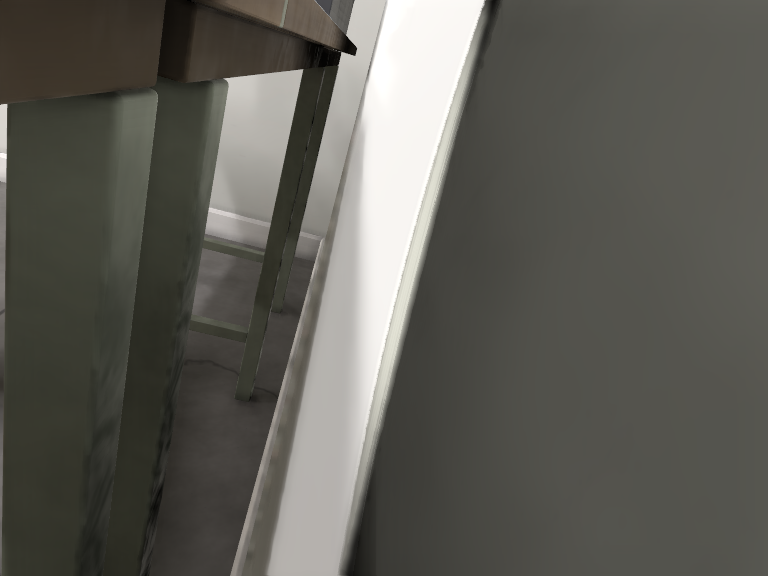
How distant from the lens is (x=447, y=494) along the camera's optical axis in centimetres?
47.9

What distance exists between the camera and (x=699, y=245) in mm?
239

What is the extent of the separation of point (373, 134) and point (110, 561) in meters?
0.42

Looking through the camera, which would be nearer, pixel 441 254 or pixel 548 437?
pixel 548 437

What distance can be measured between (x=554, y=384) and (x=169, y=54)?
0.914 feet

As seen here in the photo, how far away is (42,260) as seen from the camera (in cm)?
18.1

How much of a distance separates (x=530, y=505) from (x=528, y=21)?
1.716 feet

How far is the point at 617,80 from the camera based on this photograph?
35.6 centimetres

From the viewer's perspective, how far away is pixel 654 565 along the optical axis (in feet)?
0.72

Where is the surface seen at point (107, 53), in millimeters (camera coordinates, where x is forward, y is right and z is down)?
(150, -78, -66)

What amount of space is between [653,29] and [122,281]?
33.2 cm

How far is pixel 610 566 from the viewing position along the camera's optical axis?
0.24m

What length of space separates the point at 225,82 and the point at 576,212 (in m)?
0.24

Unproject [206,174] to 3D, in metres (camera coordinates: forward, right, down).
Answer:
(0.288, -0.096, -0.062)

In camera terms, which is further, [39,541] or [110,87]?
[39,541]

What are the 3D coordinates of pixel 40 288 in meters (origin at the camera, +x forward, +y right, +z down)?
(0.185, -0.120, 0.000)

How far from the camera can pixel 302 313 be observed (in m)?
1.39

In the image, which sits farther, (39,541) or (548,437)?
(548,437)

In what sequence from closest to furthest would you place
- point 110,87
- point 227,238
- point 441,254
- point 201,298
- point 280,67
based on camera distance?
point 110,87
point 280,67
point 441,254
point 201,298
point 227,238

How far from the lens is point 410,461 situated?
63.2 centimetres

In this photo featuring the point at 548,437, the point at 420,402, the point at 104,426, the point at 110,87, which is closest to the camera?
the point at 110,87

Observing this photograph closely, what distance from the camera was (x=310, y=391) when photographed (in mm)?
69

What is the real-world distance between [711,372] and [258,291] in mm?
918
